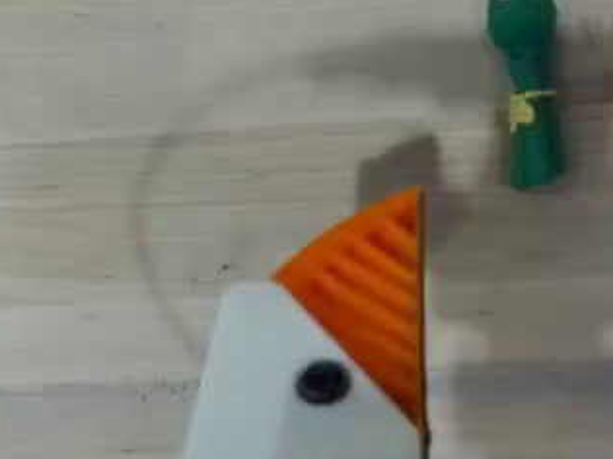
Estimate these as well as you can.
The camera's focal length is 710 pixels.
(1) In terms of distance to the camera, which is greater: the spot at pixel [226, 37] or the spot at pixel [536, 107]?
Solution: spot at pixel [226, 37]
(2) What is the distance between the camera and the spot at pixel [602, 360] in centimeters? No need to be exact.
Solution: 37
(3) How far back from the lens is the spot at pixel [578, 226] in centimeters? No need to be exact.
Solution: 37
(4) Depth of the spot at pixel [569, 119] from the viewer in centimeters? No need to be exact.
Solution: 37
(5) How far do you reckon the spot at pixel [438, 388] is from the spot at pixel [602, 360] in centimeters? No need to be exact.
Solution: 9
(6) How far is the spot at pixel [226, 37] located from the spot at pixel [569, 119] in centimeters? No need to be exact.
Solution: 20
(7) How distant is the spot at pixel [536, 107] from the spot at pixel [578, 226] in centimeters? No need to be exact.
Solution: 7
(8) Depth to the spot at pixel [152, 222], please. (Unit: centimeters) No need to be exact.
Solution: 42
